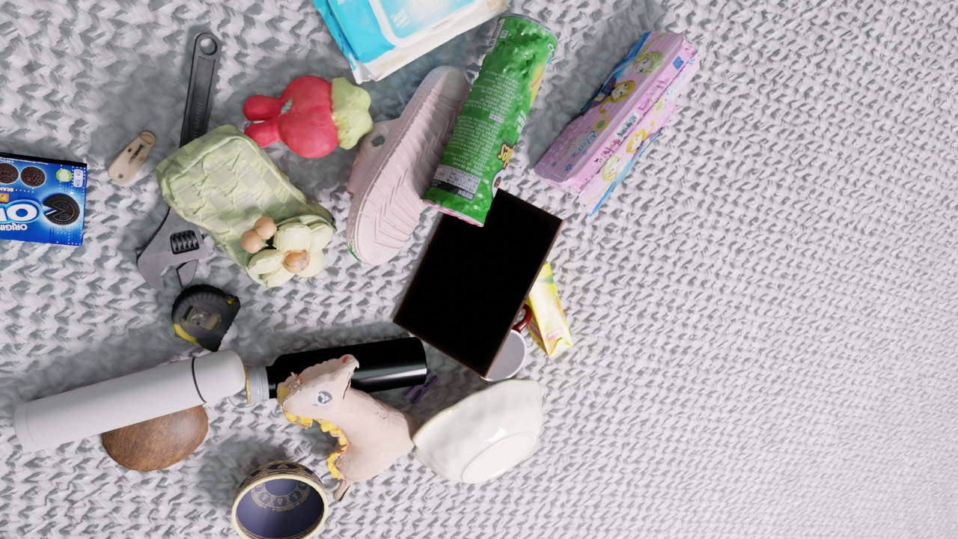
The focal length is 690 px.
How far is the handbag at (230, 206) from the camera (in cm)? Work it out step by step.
Opposite edges: (182, 147), (316, 274)
True span across the view ≈ 18.7 cm
Span in pixels = √((316 − 182)² + (274 − 147)²) = 185 px
Distance = focal length × true span ÷ span in pixels = 690 × 18.7 ÷ 185 = 69.7 cm
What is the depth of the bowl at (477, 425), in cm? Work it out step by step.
Opposite edges: (418, 460), (542, 392)
True span across the view ≈ 18.5 cm
Span in pixels = √((542 − 418)² + (460 − 392)²) = 141 px
Distance = focal length × true span ÷ span in pixels = 690 × 18.5 ÷ 141 = 90.5 cm
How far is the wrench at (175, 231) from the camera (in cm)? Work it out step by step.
Opposite edges: (218, 38), (152, 287)
True span across the view ≈ 26.5 cm
Span in pixels = √((218 − 152)² + (287 − 38)²) = 258 px
Distance = focal length × true span ÷ span in pixels = 690 × 26.5 ÷ 258 = 70.9 cm
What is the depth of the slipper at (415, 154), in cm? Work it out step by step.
Opposite edges: (440, 66), (367, 264)
True span across the view ≈ 23.2 cm
Span in pixels = √((440 − 367)² + (264 − 66)²) = 211 px
Distance = focal length × true span ÷ span in pixels = 690 × 23.2 ÷ 211 = 75.9 cm
